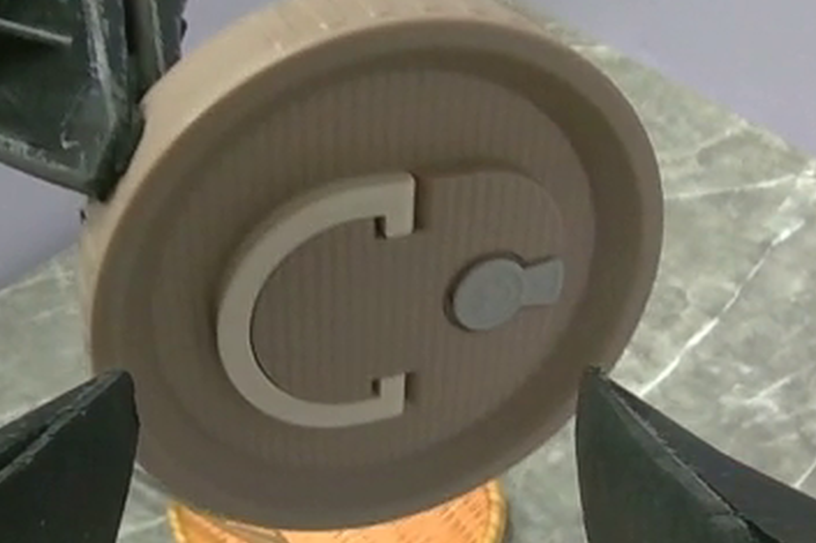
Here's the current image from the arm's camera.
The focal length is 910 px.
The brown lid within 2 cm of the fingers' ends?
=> Nope.
